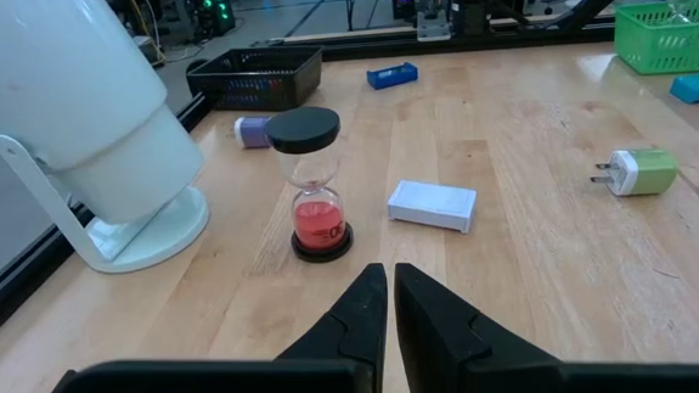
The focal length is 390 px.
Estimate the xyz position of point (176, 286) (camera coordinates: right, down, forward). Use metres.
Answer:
(-0.122, 0.064, 0.275)

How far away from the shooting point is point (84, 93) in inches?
8.94

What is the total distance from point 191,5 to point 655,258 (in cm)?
429.4

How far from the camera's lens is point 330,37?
702 mm

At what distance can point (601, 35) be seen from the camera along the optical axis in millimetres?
572

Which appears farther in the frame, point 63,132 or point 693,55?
point 693,55

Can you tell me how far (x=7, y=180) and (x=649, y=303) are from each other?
2.779m

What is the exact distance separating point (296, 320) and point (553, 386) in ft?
0.712

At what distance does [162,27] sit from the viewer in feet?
12.309

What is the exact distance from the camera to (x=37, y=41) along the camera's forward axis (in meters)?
0.207

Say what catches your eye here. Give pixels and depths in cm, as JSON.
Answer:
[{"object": "hourglass", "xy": [310, 192], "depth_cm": 26.7}]

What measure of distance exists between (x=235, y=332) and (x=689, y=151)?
1.279 feet

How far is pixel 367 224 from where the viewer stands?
1.002 feet

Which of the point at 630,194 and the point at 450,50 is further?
the point at 450,50

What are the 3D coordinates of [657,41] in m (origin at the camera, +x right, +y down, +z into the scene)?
(0.345, -0.173, 0.442)

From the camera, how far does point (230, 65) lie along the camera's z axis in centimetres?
57.6

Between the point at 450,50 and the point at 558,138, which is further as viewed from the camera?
the point at 450,50

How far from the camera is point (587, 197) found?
300 mm
